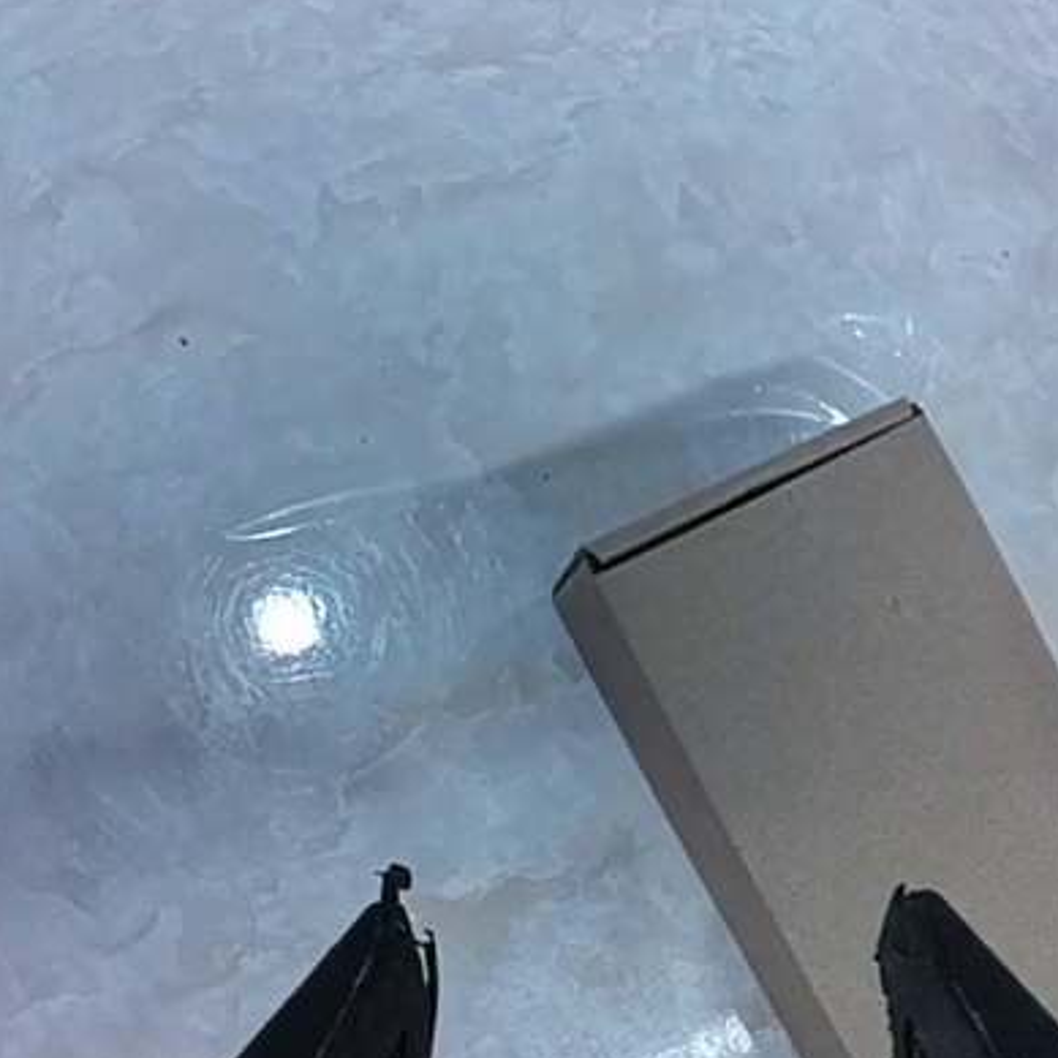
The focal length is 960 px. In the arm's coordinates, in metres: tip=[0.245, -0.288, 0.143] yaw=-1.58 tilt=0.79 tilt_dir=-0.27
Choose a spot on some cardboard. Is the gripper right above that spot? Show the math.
Cardboard: pixel (811, 643)
Spot straight below the gripper: (507, 840)
Error right in the image ≈ 0.060 m
Error up in the image ≈ 0.045 m
Image right, in the arm's axes = (cos(yaw), sin(yaw)) = (cos(-1.58), sin(-1.58)) = (-0.009, -1.000)
Image up, in the arm's axes = (-sin(yaw), cos(yaw)) = (1.000, -0.009)
Move = error right * image right + error up * image up = 0.060 * (-0.009, -1.000) + 0.045 * (1.000, -0.009) = (0.044, -0.060) m
New position = tip + move = (0.245, -0.288) + (0.044, -0.060) = (0.289, -0.348) m
Length of the move = sqrt(0.044^2 + (-0.060)^2) = 0.074 m
Lined up (within 0.02 m)? 0.074 >= 0.02, so no
